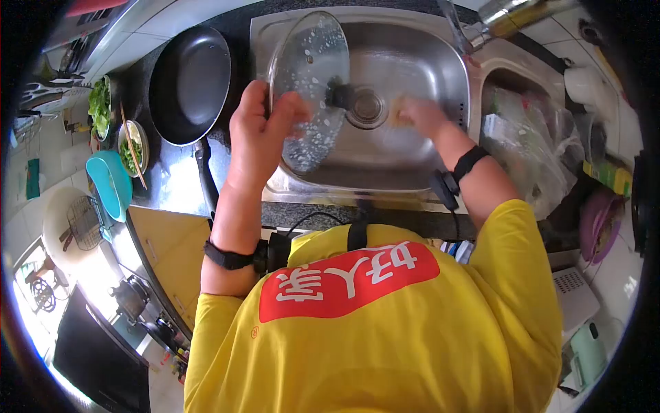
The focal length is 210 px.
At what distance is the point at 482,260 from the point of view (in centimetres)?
18.2

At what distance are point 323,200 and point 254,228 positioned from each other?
20.8 cm

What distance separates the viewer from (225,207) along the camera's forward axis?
0.713 ft

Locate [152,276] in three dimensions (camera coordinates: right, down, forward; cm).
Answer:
(-93.4, 38.2, 79.4)

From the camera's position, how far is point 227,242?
227 mm

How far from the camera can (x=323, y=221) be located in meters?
0.441

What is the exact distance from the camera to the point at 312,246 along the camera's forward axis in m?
0.331

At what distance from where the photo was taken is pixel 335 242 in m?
0.317

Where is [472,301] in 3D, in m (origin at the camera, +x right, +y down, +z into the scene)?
(0.123, 0.082, 0.135)

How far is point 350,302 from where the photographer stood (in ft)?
0.641

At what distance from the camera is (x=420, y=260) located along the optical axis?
0.635 feet

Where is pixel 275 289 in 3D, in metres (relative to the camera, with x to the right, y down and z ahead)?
(-0.056, 0.092, 0.214)

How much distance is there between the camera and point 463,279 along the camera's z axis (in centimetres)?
15.7
